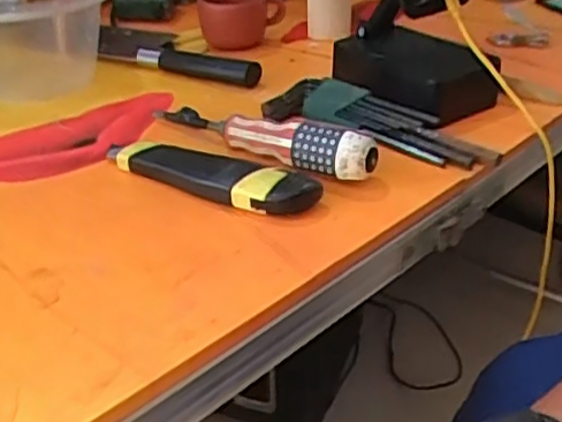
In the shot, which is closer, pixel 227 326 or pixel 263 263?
pixel 227 326

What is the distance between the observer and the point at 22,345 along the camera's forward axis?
1.092 feet

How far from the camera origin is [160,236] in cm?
40.9

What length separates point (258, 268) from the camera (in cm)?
38.3

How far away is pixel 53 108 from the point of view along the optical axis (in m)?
0.591

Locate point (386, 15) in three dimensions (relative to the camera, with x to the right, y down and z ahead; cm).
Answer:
(8.5, -15.7, 58.0)

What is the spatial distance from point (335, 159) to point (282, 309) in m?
0.119

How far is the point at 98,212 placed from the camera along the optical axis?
43.1 cm

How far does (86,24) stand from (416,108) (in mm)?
286

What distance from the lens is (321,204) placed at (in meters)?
0.439

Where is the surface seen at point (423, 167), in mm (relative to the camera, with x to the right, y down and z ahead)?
(95, -29, 484)

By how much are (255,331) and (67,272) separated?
4.26 inches

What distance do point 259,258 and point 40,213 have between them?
0.464 ft

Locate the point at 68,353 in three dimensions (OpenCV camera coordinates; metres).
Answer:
(-0.098, 0.066, 0.328)

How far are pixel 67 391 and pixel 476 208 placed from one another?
0.988 feet

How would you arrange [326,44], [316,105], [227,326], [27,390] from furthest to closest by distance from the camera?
[326,44] → [316,105] → [227,326] → [27,390]

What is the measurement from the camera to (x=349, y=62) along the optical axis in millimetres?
580

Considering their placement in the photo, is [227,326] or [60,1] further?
[60,1]

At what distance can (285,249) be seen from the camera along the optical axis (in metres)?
0.402

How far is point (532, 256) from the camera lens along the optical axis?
3.575ft

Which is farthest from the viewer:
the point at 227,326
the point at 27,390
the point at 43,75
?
the point at 43,75

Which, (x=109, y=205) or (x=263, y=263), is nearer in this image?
(x=263, y=263)

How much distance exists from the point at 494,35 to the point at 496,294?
48.0 cm
